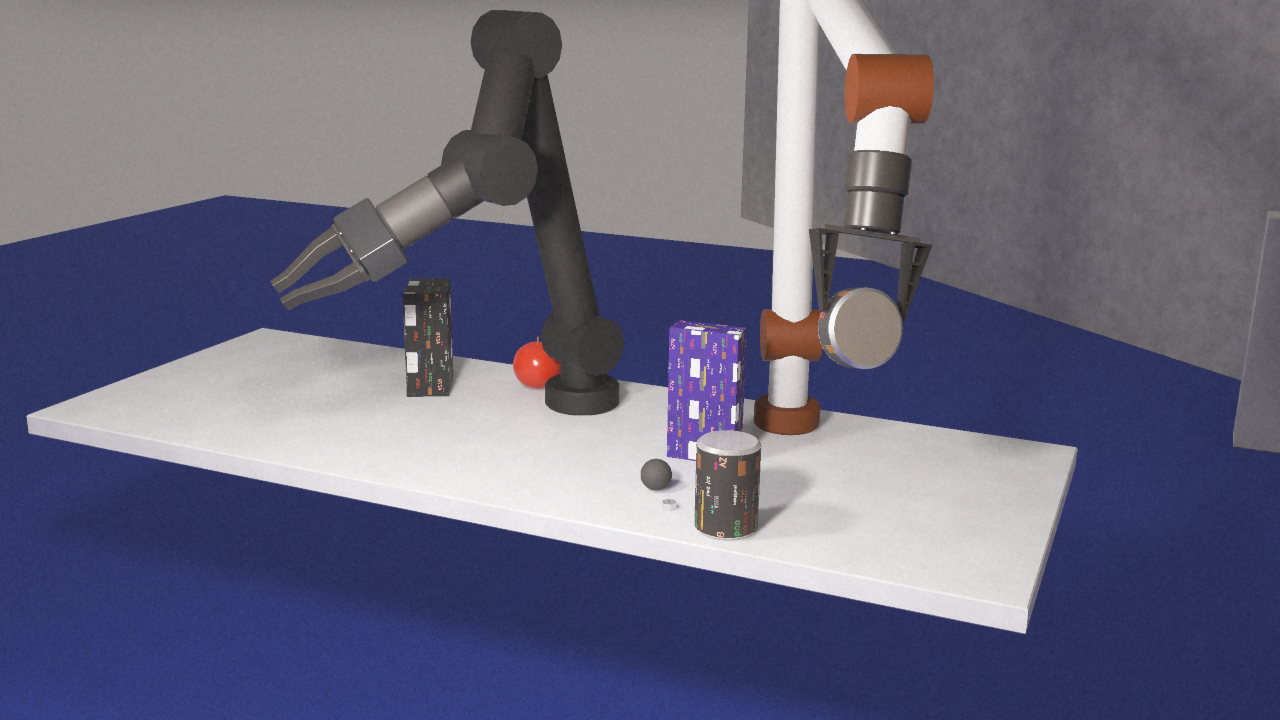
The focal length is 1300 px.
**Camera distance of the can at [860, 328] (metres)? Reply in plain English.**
Roughly 1.35 m from the viewpoint.

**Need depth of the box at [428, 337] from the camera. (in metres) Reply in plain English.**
Roughly 1.93 m.

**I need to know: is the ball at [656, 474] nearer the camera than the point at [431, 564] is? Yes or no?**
yes

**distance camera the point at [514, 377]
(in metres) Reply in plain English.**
The depth is 2.06 m.

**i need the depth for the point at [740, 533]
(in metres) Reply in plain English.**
Approximately 1.48 m.

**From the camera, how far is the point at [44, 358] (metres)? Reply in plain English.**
Estimated at 4.51 m.

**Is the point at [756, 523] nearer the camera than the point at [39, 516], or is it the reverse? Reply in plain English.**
The point at [756, 523] is the nearer one.

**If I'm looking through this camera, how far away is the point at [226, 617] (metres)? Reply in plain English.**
Depth: 2.75 m.

